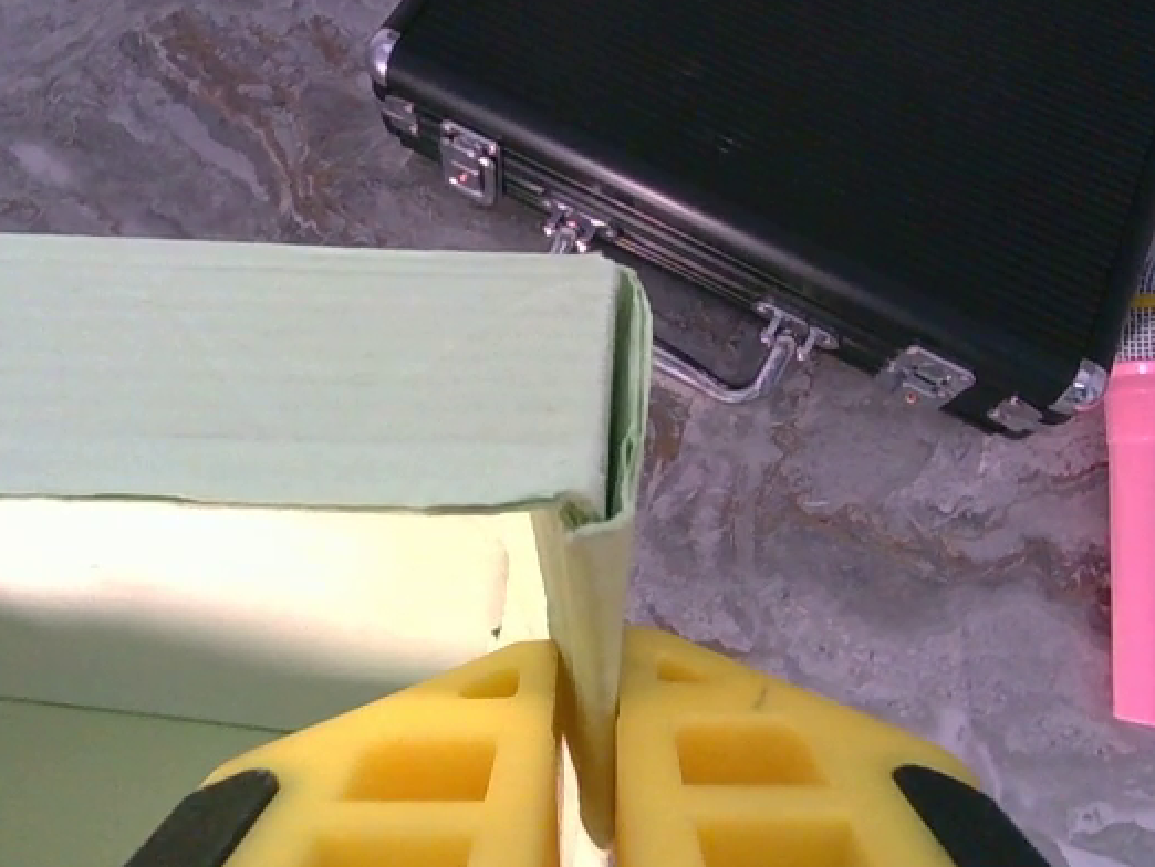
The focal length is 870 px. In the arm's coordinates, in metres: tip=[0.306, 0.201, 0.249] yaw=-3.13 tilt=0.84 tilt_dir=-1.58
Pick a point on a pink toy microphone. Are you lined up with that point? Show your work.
Pink toy microphone: at (1149, 529)
Going straight down, the gripper lands at: (585, 679)
Gap right in the image ≈ 0.212 m
Gap up in the image ≈ 0.056 m
Image right, in the arm's axes = (cos(yaw), sin(yaw)) = (cos(-3.13), sin(-3.13)) = (-1.000, -0.012)
Image up, in the arm's axes = (-sin(yaw), cos(yaw)) = (0.012, -1.000)
Move = gap right × image right + gap up × image up = 0.212 × (-1.000, -0.012) + 0.056 × (0.012, -1.000) = (-0.211, -0.059) m
New position = tip + move = (0.306, 0.201) + (-0.211, -0.059) = (0.095, 0.142) m
Length of the move = √((-0.211)² + (-0.059)²) = 0.219 m
Lined up (within 0.02 m)? 0.219 ≥ 0.02, so no
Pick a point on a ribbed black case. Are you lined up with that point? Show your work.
Ribbed black case: at (817, 65)
Going straight down, the gripper lands at: (585, 679)
Gap right in the image ≈ 0.098 m
Gap up in the image ≈ 0.227 m
Image right, in the arm's axes = (cos(yaw), sin(yaw)) = (cos(-3.13), sin(-3.13)) = (-1.000, -0.012)
Image up, in the arm's axes = (-sin(yaw), cos(yaw)) = (0.012, -1.000)
Move = gap right × image right + gap up × image up = 0.098 × (-1.000, -0.012) + 0.227 × (0.012, -1.000) = (-0.095, -0.228) m
New position = tip + move = (0.306, 0.201) + (-0.095, -0.228) = (0.211, -0.027) m
Length of the move = √((-0.095)² + (-0.228)²) = 0.247 m
Lined up (within 0.02 m)? 0.247 ≥ 0.02, so no
